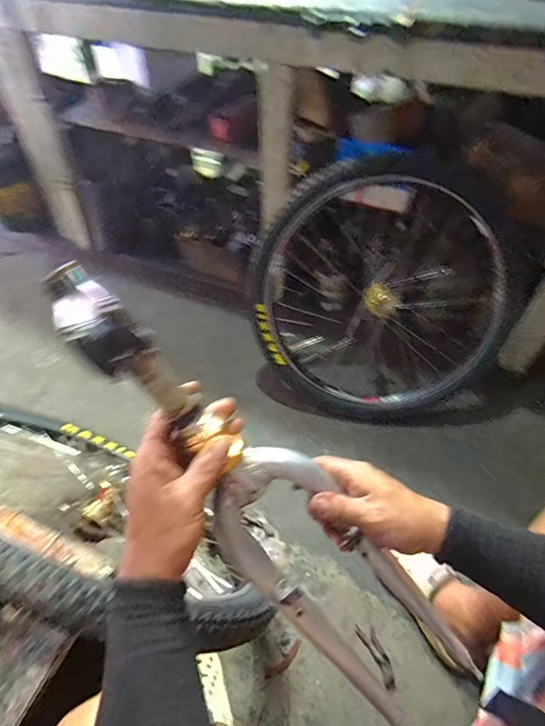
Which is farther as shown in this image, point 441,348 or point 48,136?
point 48,136

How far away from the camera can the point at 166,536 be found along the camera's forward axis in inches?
13.35

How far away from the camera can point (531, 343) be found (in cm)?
113.2

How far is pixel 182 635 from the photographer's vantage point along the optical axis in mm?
345

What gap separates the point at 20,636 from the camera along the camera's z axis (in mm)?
456

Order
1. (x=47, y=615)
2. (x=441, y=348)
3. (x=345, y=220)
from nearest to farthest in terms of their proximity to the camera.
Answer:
(x=47, y=615) < (x=345, y=220) < (x=441, y=348)

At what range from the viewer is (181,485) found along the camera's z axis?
351 mm

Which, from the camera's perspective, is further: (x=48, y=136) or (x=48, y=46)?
(x=48, y=46)

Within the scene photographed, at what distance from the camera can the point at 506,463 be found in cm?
115.9

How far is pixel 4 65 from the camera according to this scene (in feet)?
3.96

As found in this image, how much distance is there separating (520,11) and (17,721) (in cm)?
132.3

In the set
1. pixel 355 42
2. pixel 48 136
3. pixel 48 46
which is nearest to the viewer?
pixel 355 42

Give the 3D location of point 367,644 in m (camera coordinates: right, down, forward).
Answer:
(0.187, 0.553, 0.830)

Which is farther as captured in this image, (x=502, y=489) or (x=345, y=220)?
(x=502, y=489)

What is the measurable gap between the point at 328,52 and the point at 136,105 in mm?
924

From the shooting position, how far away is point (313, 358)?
1158 mm

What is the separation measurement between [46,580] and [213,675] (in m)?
0.50

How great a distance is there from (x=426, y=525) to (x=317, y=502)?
105 mm

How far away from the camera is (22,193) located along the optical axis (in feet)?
5.19

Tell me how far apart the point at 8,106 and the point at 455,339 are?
1.49 metres

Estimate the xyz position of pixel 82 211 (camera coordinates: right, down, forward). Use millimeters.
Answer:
(-662, -530, 1477)

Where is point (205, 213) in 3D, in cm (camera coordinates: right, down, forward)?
(-21.9, -49.2, 139.2)

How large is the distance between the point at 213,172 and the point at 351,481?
1752 millimetres
